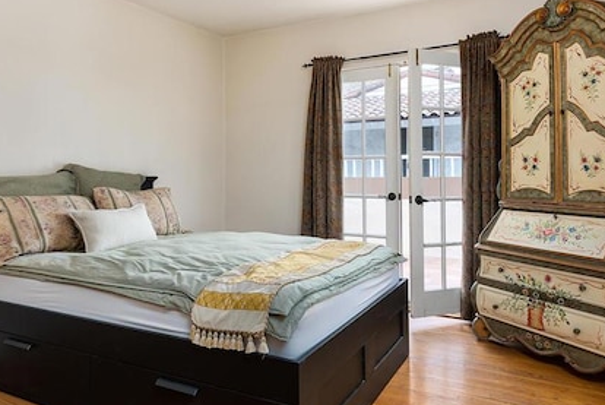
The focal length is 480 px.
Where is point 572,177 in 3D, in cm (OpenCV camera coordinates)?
(154, -14, 302)

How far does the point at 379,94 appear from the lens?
13.7 ft

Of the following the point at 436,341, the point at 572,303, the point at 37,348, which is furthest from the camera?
the point at 436,341

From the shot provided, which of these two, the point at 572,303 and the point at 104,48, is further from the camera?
the point at 104,48

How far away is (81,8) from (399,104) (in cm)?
259

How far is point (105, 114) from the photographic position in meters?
3.58

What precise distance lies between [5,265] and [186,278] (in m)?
1.13

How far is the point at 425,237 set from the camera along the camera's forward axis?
3955mm

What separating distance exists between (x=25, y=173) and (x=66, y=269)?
115 centimetres

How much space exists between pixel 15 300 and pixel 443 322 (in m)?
3.01

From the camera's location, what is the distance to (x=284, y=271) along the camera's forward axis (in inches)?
82.1

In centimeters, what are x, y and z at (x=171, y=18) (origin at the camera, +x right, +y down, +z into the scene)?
(-118, -166, 422)

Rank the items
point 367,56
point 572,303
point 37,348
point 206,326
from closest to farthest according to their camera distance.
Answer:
1. point 206,326
2. point 37,348
3. point 572,303
4. point 367,56

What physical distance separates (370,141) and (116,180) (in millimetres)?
2135

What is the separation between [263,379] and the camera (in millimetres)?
1710

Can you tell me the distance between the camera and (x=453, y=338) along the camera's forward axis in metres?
3.49

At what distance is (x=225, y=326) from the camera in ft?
5.71

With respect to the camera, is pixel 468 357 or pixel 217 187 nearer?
pixel 468 357

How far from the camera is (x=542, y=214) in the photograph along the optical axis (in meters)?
3.15

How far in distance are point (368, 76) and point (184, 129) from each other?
5.64 ft

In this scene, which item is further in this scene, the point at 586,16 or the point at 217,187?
the point at 217,187

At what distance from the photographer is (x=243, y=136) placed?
4.88 m

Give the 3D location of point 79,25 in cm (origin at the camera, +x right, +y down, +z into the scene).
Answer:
(-163, -129, 334)
